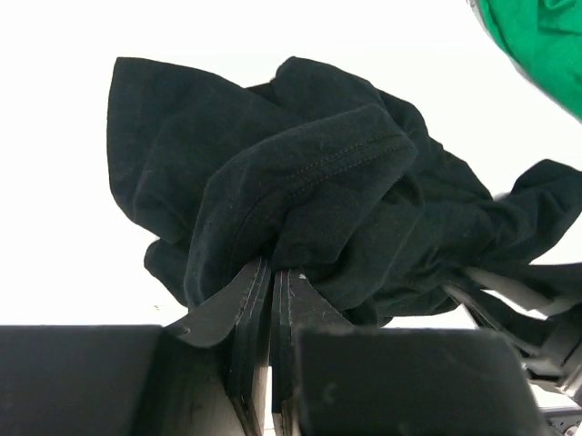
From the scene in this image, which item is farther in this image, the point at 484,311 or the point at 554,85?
the point at 554,85

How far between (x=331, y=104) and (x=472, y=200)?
0.550 feet

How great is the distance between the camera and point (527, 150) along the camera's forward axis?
0.357 m

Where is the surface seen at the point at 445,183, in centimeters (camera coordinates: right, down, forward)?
(13.0, -3.3, 29.0)

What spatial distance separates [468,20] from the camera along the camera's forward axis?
29.1 cm

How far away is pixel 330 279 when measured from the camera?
13.6 centimetres

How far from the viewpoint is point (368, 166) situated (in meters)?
0.136

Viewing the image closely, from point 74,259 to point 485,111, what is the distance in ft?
1.209

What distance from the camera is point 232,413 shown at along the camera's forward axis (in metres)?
0.077

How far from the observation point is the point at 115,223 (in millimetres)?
257

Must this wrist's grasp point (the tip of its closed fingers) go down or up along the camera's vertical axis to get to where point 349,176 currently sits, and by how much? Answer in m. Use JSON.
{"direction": "up", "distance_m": 0.035}

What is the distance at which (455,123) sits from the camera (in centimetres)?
31.9

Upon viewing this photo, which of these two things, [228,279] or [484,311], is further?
[484,311]

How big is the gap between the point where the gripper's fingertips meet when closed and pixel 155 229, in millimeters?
99

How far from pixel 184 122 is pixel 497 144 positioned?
0.987 ft

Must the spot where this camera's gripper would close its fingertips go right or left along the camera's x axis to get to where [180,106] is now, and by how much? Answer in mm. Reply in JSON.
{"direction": "left", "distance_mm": 56}

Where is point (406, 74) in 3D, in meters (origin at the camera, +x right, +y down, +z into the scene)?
(0.098, -0.123, 0.290)

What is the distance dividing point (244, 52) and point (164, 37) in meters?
0.053

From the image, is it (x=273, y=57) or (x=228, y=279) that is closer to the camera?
(x=228, y=279)

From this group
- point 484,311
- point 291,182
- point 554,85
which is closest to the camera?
point 291,182

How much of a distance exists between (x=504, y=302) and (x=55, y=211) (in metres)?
0.323

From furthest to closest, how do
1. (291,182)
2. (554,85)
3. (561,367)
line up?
(554,85) → (561,367) → (291,182)

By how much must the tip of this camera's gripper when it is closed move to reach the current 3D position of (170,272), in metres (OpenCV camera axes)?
(-0.069, 0.014, 0.076)

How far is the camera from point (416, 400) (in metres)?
0.029

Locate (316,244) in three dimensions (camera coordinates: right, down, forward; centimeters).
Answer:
(1.0, 0.7, 12.4)

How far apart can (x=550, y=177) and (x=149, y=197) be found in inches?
14.41

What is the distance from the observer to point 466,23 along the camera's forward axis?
0.291 metres
